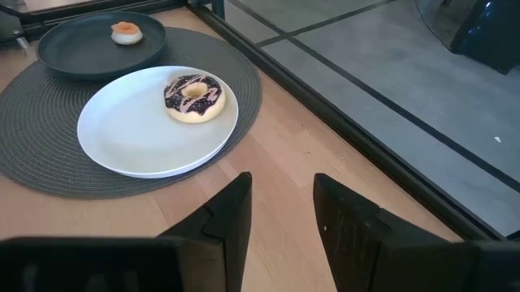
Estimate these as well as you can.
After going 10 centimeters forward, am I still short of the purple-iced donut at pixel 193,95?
Yes
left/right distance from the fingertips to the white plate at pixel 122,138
Left: 18 centimeters
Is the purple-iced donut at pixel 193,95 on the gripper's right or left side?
Left
